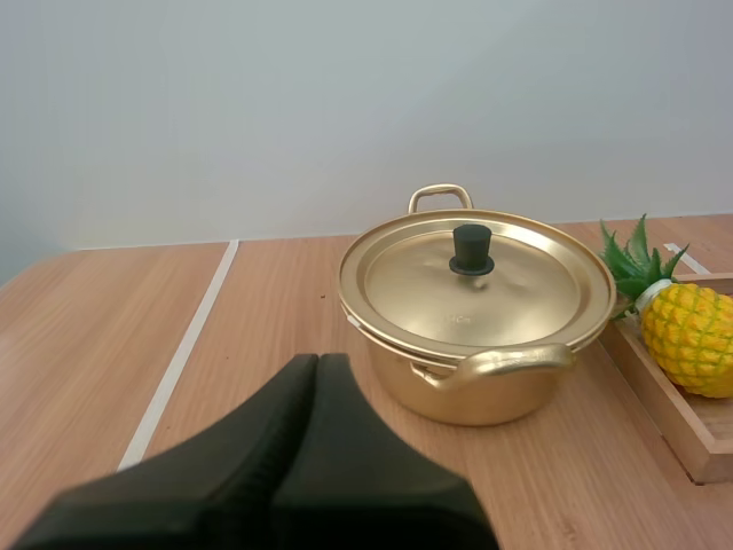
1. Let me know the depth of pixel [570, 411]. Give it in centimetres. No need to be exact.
around 28 centimetres
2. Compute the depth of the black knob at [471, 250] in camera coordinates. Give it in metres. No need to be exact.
around 0.27 metres
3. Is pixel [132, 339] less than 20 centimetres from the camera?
no
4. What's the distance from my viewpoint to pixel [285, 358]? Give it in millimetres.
around 333 millimetres
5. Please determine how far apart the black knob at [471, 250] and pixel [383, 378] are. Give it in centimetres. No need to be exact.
around 10 centimetres
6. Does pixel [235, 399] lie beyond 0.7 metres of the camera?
no
